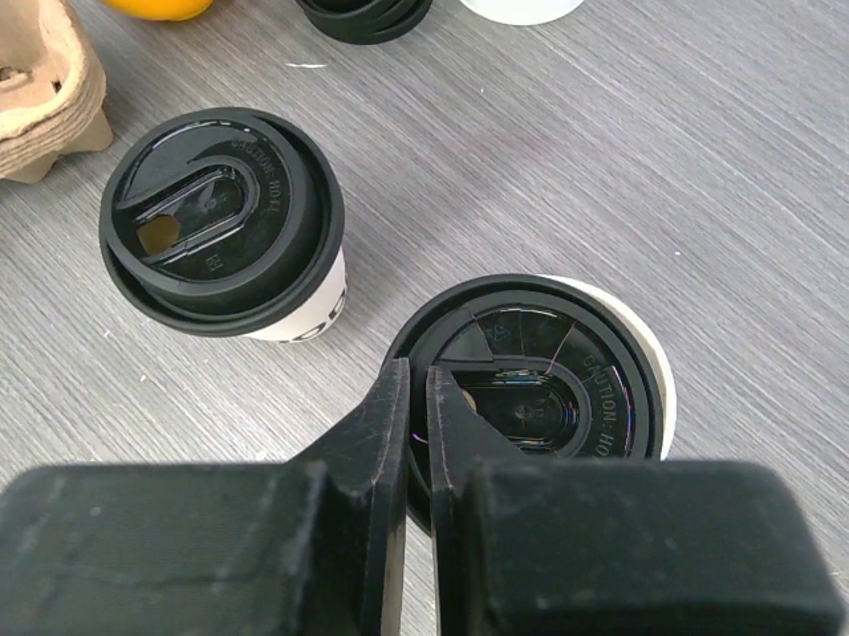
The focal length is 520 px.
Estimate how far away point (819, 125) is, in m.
0.317
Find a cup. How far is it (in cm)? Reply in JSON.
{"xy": [222, 211], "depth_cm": 18.0}
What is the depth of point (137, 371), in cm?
28.8
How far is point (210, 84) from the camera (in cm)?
32.7
